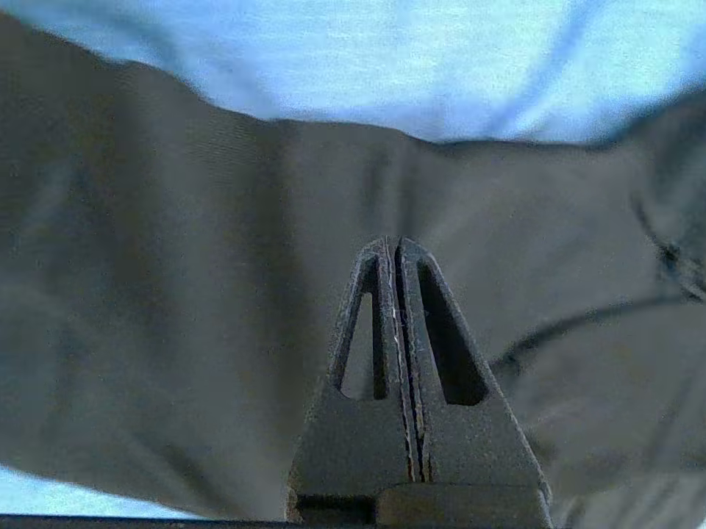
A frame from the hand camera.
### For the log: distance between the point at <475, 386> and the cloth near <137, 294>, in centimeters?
It comes to 16.2 centimeters.

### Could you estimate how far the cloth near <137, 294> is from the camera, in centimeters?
About 19.9 centimeters.

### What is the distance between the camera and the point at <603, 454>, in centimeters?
39.9 centimeters, roughly.

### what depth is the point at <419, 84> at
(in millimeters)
The camera is 246 millimeters from the point at <419, 84>.

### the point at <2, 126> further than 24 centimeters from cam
No

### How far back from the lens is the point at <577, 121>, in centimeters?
The point at <577, 121> sits about 30.1 centimeters away.

